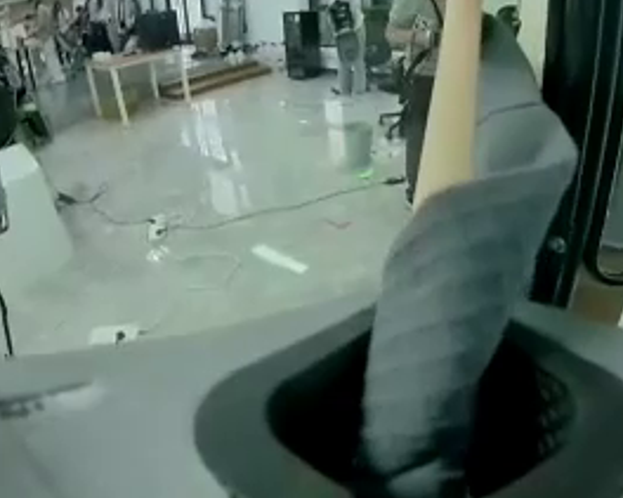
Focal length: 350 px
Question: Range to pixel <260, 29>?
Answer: About 5099 millimetres

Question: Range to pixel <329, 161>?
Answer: About 2767 millimetres

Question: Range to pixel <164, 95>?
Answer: About 4925 millimetres

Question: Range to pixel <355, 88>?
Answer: About 4237 millimetres

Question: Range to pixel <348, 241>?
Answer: About 2002 millimetres

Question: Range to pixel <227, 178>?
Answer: About 2792 millimetres

